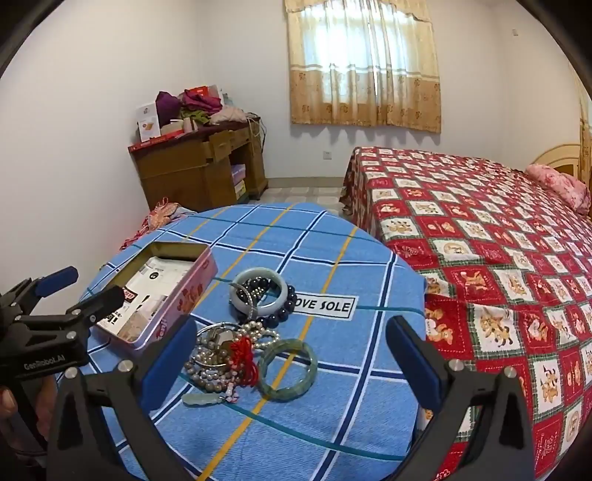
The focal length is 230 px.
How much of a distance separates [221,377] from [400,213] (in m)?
0.483

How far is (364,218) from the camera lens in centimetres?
80.2

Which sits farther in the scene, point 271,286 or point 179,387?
point 271,286

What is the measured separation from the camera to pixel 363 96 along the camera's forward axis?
5.313 feet

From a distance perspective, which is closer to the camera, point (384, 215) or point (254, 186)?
point (384, 215)

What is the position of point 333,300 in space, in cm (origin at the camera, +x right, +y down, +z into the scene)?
(5.5, 5.9, 27.0)

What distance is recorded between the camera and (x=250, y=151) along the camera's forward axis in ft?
6.086

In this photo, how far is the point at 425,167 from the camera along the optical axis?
831mm

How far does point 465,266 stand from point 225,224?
0.468 meters

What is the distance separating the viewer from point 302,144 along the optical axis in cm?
208.3

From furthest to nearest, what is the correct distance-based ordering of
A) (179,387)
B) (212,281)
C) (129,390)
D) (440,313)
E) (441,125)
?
(441,125)
(212,281)
(440,313)
(179,387)
(129,390)

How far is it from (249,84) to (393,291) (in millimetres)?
2323

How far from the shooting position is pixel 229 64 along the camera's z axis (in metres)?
1.619

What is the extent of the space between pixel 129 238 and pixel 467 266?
1646mm

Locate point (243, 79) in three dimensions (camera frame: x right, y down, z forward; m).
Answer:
(-0.444, -1.699, 1.723)

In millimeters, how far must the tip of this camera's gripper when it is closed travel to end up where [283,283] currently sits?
156

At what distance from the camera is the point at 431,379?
0.194ft

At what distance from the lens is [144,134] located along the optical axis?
3.571ft

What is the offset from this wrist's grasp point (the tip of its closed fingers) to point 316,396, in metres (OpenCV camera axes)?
(0.024, 0.093, 0.043)

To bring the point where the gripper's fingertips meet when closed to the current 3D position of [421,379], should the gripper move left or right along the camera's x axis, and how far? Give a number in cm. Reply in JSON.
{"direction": "right", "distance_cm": 4.9}

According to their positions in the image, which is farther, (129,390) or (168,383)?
(168,383)

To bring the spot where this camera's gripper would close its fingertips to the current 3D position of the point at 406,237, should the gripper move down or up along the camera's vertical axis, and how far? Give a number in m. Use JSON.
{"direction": "up", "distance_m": 0.066}

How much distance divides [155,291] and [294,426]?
29.5 cm

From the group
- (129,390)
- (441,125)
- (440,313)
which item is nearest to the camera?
(129,390)

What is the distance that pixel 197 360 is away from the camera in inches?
8.28

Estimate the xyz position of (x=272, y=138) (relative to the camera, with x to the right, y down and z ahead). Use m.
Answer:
(-0.169, -1.149, 2.091)
